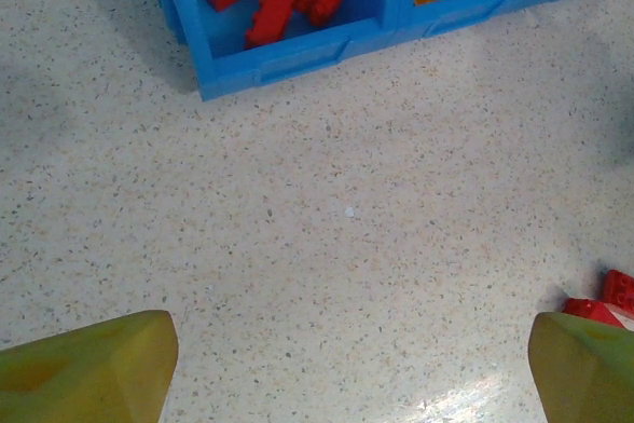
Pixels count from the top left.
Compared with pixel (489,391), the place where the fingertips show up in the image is higher.
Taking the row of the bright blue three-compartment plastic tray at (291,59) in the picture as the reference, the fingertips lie below it.
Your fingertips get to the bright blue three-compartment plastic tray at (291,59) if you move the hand 4.5 centimetres left, 1.2 centimetres up and 24.5 centimetres forward.
